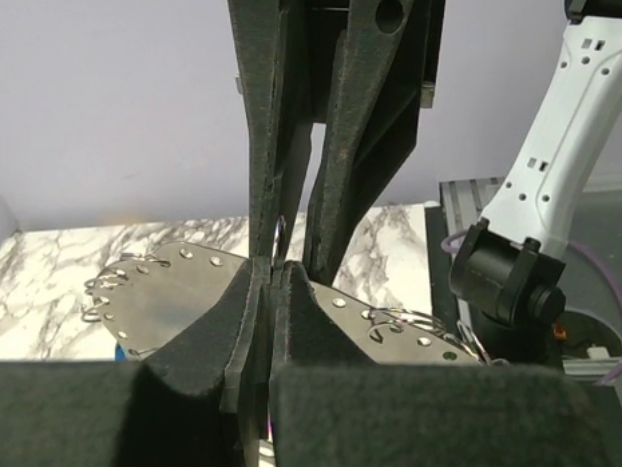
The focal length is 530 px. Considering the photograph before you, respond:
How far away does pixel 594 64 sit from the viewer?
411mm

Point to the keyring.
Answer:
[169, 296]

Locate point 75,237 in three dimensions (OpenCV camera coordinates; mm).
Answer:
(-393, 6, 863)

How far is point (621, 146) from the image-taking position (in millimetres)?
702

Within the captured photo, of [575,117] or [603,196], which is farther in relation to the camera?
[603,196]

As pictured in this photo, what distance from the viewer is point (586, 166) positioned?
430 mm

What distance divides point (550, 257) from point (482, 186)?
13.75 inches

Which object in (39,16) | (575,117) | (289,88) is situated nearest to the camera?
(289,88)

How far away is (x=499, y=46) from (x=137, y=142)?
0.54m

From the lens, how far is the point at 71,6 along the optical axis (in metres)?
0.68

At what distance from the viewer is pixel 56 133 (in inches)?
31.79

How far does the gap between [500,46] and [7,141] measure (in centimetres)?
75.7

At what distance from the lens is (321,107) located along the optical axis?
0.20 m

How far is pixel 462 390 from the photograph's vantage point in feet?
0.11

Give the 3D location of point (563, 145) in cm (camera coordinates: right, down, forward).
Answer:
(20.5, -7.2, 42.5)

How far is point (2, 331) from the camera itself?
2.314 feet

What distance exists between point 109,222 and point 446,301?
1.966 ft

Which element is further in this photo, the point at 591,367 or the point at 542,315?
the point at 591,367
